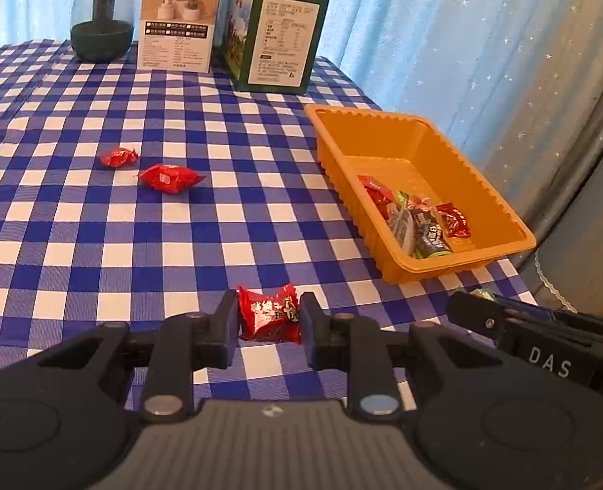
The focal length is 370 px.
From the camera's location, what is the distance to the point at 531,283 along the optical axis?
1.164 metres

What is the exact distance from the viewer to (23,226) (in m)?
0.282

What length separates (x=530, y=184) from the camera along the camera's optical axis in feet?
3.588

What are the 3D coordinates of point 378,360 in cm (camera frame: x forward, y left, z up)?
(8.0, -1.8, -2.6)

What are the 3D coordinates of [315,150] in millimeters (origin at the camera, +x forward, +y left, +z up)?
(500, -20, 131)

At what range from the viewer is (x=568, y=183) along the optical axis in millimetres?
1040

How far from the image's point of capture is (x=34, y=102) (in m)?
0.408

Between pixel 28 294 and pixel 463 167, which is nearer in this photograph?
pixel 28 294

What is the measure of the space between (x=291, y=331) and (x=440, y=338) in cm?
6.0

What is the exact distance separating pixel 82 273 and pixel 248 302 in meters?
0.216

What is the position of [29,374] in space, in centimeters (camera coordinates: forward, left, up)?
(5.9, 5.6, -2.9)

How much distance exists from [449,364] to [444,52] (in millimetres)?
984

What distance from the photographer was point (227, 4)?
568 mm

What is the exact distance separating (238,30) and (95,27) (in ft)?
0.909

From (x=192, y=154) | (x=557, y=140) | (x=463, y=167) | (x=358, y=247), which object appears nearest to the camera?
(x=358, y=247)

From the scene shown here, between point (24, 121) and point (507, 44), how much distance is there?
3.747ft

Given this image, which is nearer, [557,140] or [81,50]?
[81,50]

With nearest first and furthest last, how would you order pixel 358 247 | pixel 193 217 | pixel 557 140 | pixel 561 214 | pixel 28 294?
pixel 28 294, pixel 193 217, pixel 358 247, pixel 557 140, pixel 561 214

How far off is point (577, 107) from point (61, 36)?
1566mm

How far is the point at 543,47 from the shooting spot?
0.831 meters

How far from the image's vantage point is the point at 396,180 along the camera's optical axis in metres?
0.499

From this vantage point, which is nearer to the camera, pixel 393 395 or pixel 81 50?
pixel 393 395

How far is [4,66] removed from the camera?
46.6cm
